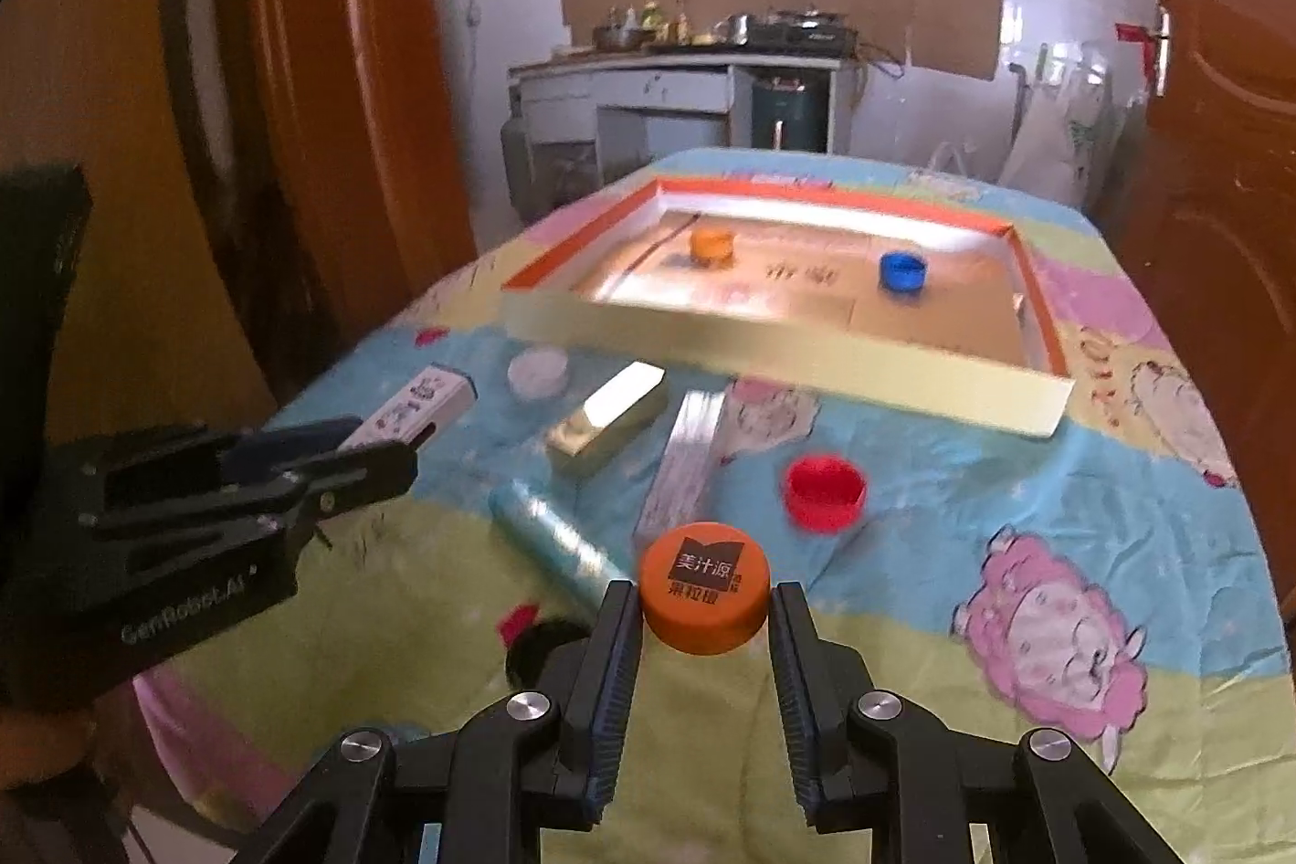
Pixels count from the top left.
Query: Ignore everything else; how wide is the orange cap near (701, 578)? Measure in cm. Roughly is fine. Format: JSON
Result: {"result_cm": 3}
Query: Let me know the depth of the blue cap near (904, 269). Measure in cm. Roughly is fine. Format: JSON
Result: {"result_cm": 33}
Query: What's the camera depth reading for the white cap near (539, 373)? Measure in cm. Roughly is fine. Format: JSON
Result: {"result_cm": 27}
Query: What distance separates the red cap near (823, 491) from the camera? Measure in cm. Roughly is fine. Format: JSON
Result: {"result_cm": 21}
